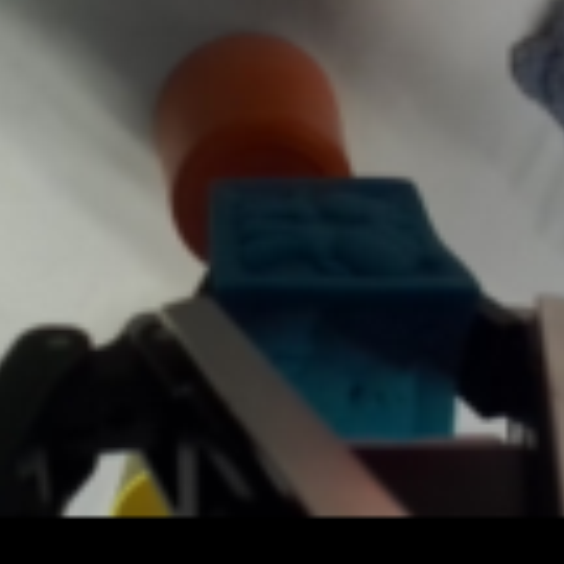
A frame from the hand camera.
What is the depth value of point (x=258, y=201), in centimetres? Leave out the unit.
15.4
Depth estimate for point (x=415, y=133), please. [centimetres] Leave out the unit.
27.3
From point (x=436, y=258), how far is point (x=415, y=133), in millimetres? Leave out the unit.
150
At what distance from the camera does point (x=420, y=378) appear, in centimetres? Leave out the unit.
13.9
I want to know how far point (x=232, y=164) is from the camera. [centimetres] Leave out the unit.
18.2
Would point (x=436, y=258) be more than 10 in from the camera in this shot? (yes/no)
no
